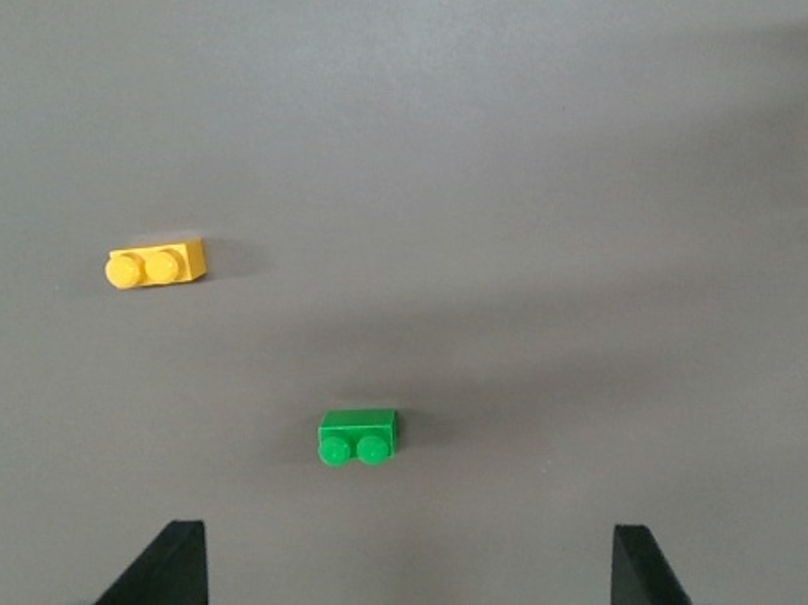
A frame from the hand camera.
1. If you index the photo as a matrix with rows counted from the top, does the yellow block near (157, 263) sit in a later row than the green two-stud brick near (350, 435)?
no
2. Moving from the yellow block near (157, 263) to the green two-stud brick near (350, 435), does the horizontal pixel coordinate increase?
yes
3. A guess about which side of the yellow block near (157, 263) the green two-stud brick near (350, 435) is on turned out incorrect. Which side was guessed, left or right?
left
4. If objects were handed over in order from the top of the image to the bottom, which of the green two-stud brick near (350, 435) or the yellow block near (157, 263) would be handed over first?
the yellow block
